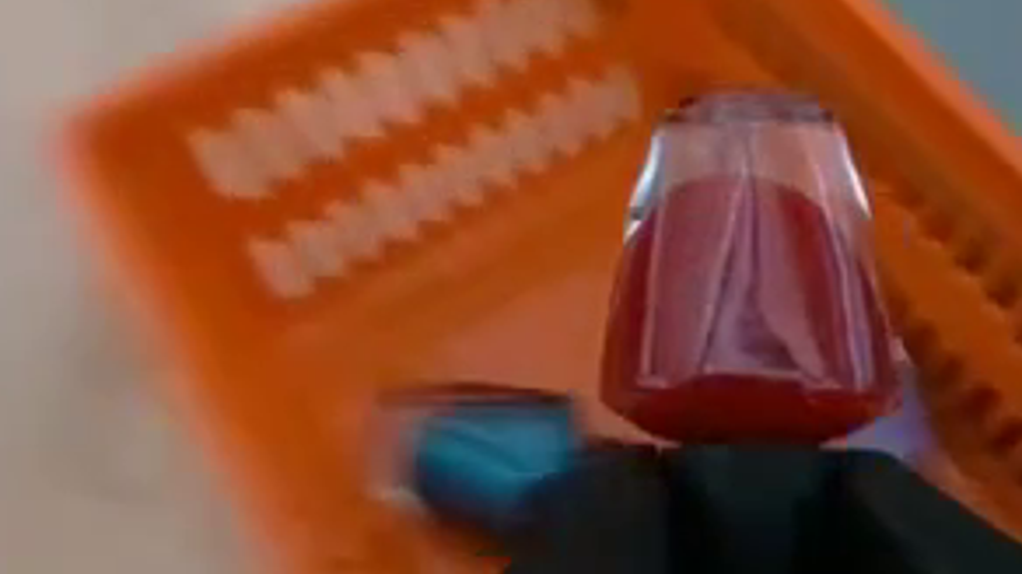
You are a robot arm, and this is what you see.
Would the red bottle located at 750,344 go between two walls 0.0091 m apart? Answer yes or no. No.
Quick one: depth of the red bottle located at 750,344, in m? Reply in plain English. Measured from the camera, the red bottle located at 750,344 is 0.091 m away.
